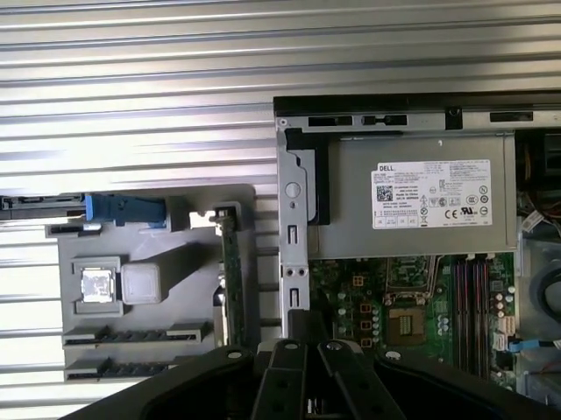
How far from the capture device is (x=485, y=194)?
0.222 m

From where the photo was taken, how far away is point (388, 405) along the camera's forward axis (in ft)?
0.251

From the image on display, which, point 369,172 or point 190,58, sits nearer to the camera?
point 369,172

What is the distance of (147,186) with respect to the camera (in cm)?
37.9

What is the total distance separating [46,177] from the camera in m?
0.381

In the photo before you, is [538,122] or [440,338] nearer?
[538,122]

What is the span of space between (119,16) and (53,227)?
0.239m

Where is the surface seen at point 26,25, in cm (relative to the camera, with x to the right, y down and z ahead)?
(-28.1, -20.8, 37.9)

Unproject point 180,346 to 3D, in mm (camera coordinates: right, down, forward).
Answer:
(-109, 142, 372)

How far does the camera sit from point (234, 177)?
1.241 ft

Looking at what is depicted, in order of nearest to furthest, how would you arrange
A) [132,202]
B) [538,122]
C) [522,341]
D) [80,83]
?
[538,122] → [132,202] → [522,341] → [80,83]

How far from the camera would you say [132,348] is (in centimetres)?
37.3

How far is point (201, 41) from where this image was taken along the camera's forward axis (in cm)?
37.7

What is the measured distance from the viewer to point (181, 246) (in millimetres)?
344

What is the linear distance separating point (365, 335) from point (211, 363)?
297 millimetres

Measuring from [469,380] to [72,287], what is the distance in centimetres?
39.4

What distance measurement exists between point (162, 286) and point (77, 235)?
6.07 inches

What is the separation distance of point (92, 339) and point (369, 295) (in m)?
0.293

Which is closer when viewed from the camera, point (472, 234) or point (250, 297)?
point (472, 234)

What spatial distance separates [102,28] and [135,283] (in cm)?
30.6

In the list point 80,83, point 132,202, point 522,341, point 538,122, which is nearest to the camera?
point 538,122

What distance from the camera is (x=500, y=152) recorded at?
22.2cm

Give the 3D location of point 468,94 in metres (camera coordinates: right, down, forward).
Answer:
(0.116, -0.074, 0.212)
